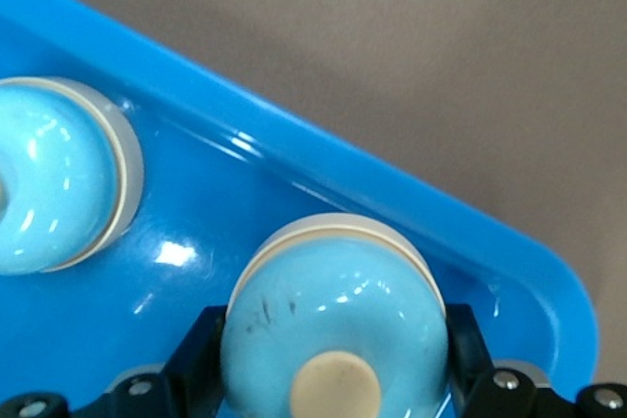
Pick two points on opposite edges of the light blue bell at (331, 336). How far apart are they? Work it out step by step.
True size ~ 5.5 cm
Opposite edges: (222, 336), (447, 336)
Apparent size = 447 - 222 = 225 px
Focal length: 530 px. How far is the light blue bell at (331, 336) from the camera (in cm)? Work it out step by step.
Distance = focal length * true size / apparent size = 530 * 5.5 / 225 = 13.0 cm
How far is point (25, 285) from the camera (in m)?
0.187
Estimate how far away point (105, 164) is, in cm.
16.0
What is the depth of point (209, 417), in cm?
13.2
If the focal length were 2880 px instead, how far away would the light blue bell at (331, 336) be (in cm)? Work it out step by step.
Distance = focal length * true size / apparent size = 2880 * 5.5 / 225 = 70.4 cm
